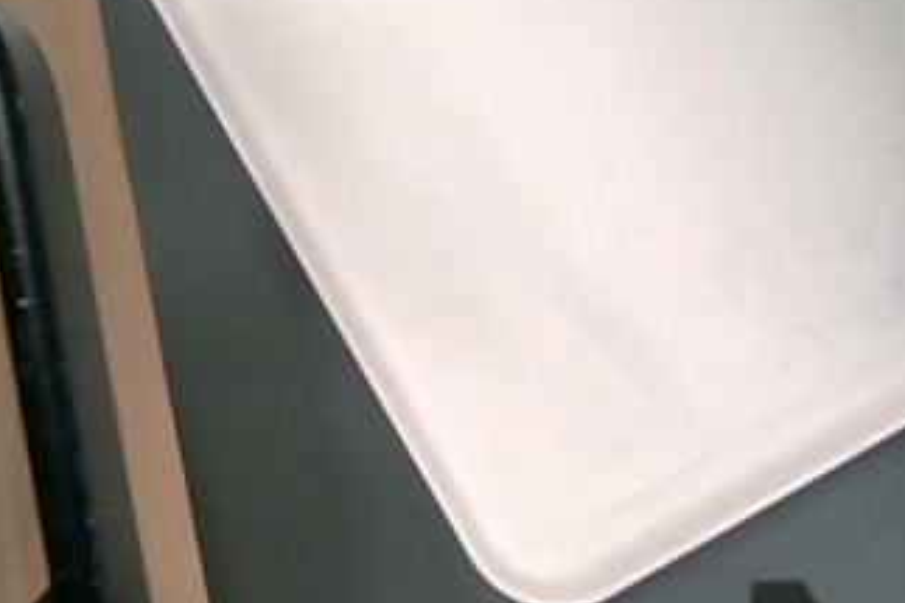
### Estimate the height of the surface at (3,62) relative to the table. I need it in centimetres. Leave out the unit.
26

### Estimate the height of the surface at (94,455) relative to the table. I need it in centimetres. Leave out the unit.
27

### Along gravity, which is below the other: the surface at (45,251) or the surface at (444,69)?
surface at (444,69)

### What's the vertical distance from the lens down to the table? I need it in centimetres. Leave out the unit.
39

